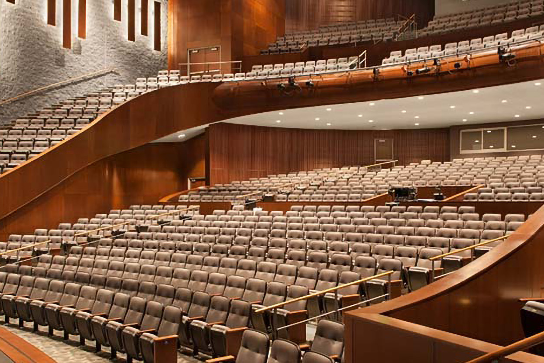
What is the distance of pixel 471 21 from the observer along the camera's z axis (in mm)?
13633

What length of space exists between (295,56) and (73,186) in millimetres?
6854

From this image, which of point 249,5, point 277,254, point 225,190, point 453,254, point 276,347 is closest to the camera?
point 276,347

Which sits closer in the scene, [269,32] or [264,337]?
[264,337]

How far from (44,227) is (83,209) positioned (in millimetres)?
1091

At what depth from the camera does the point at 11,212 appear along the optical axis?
9.80m

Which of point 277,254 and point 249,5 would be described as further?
point 249,5

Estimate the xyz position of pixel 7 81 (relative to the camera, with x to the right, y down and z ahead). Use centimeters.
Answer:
(-531, -201, 1221)

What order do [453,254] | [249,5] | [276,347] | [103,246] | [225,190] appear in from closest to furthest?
[276,347] → [453,254] → [103,246] → [225,190] → [249,5]

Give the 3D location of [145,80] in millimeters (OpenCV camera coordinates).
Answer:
(-2885, -2333, 13733)

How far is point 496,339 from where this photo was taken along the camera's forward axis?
300 cm

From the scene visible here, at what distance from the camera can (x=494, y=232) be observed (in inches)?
212

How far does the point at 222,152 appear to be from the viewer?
546 inches

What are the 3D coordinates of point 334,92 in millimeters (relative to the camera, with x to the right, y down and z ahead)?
(1270, -1810, 11956)

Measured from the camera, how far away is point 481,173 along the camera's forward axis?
9516 mm

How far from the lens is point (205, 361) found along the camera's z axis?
181 inches

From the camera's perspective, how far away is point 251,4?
1612cm

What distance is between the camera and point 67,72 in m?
13.4

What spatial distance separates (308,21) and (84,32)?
258 inches

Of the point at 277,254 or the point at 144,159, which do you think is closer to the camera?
the point at 277,254

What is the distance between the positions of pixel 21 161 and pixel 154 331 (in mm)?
6585

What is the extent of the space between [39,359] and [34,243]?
6233mm

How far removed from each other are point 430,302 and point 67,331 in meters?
3.92
